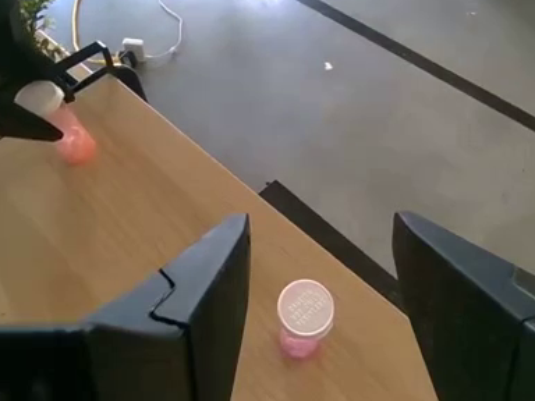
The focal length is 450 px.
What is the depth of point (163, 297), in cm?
6.5
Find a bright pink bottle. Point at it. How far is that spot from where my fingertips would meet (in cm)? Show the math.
Where the fingertips would meet: at (330, 228), depth ≈ 10.9 cm
Bright pink bottle: at (303, 318), depth ≈ 20.4 cm
Forward = object depth - fingertip depth = 20.4 - 10.9 = 9.5 cm
Right of the fingertips ≈ -0.3 cm
Down from the fingertips ≈ 5.7 cm
Distance = √(forward² + right² + down²) = √(9.5² + (-0.3)² + 5.7²) = 11.1 cm
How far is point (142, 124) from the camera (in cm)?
34.6
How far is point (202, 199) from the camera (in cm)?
31.0
